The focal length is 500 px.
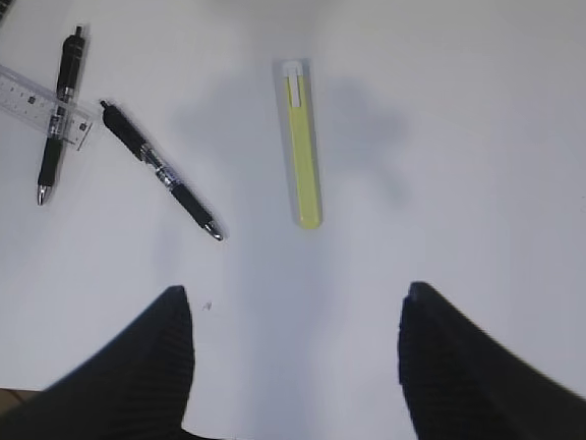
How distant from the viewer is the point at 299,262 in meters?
0.381

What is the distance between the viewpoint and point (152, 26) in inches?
15.75

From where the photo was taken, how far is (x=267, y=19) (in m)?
0.387

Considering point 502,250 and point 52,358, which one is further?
point 52,358

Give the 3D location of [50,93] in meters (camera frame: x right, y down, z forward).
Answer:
(-0.198, -0.104, 0.408)

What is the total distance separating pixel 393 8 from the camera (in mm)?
374

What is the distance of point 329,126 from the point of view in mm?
379

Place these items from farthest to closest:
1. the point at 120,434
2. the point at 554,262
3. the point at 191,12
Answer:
the point at 191,12
the point at 554,262
the point at 120,434

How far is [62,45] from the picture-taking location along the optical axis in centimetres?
41.0

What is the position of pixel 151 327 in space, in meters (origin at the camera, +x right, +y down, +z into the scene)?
(-0.027, 0.020, 0.097)

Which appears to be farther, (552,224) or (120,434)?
(552,224)

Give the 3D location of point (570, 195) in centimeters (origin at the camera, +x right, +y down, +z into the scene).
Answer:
(19.7, -1.8, 35.5)

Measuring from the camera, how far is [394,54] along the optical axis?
373mm

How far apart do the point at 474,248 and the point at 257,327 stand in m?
0.171

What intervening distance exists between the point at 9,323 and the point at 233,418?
19.7 cm

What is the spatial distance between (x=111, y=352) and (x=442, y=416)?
0.198ft

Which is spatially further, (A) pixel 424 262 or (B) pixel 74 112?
(B) pixel 74 112

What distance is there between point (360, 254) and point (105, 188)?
0.210 meters

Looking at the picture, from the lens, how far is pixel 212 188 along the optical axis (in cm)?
39.1

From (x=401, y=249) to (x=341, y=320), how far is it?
6.9 centimetres

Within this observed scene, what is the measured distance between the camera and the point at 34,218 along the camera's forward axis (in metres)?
0.411

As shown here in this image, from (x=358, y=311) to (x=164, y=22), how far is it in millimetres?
274

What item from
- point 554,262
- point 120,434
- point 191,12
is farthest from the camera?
point 191,12
